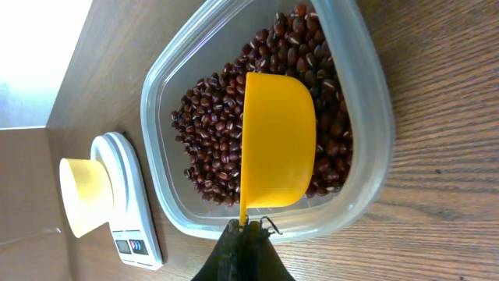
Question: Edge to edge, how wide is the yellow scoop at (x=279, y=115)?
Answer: ~2.8 centimetres.

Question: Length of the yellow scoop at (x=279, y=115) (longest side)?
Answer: ~5.5 centimetres.

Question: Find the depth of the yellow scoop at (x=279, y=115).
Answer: ~9.7 centimetres.

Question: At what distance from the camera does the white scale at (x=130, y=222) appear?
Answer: ~37.9 centimetres.

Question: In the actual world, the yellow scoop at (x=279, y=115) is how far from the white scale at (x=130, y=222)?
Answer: ~36.5 centimetres.

